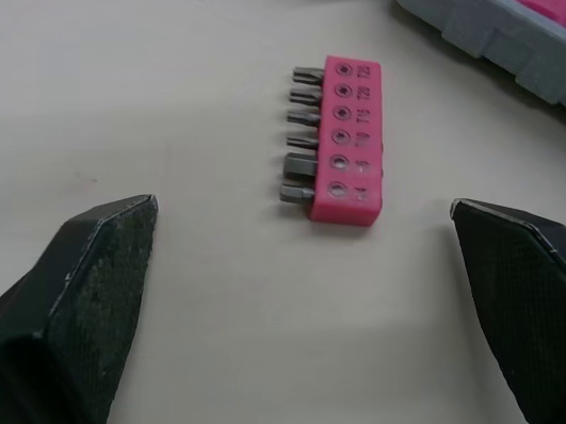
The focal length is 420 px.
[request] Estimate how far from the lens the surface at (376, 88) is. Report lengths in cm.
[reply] 11.0
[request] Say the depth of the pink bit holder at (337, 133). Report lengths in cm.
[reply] 10.3
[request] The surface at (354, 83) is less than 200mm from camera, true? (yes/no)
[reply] yes
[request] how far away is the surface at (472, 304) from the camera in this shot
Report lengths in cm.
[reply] 9.6
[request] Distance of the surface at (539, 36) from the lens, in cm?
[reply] 10.8
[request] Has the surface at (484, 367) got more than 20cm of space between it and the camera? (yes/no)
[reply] no
